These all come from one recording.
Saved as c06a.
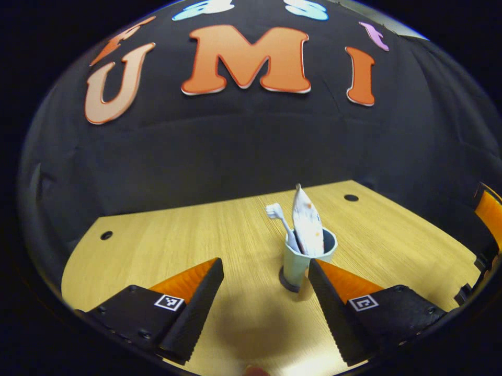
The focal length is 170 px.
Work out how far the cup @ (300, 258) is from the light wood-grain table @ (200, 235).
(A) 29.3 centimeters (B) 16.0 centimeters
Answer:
(A) 29.3 centimeters
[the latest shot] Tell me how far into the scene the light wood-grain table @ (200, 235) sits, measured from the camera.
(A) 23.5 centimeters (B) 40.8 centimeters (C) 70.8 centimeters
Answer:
(B) 40.8 centimeters
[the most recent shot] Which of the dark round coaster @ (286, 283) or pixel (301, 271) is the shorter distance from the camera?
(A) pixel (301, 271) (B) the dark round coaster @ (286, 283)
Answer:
(A) pixel (301, 271)
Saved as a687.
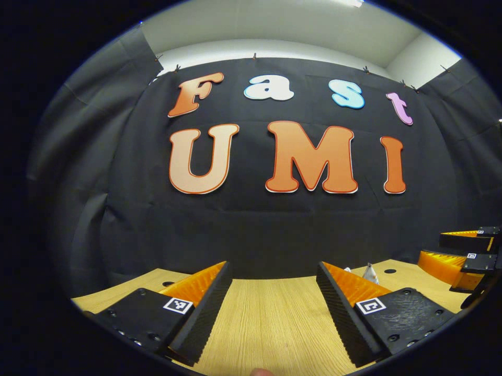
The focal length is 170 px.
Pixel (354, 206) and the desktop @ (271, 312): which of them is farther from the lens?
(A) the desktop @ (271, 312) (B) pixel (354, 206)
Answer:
(B) pixel (354, 206)
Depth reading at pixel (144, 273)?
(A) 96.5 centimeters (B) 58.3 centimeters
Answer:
(B) 58.3 centimeters
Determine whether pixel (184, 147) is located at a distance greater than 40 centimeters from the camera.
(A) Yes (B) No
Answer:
(A) Yes
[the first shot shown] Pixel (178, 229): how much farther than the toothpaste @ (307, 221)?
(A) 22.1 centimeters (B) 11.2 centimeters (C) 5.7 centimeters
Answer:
(A) 22.1 centimeters
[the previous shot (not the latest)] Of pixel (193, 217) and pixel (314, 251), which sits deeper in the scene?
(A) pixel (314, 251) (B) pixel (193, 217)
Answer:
(B) pixel (193, 217)
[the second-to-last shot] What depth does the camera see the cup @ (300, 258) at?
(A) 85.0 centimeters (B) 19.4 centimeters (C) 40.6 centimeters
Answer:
(B) 19.4 centimeters
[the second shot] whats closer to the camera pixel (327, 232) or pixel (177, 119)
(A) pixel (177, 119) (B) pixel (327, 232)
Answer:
(B) pixel (327, 232)
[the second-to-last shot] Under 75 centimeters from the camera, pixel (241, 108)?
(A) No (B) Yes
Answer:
(B) Yes
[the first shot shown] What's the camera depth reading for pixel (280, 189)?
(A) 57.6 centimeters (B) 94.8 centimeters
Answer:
(A) 57.6 centimeters
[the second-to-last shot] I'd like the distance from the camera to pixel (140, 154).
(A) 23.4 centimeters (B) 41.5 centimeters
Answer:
(B) 41.5 centimeters
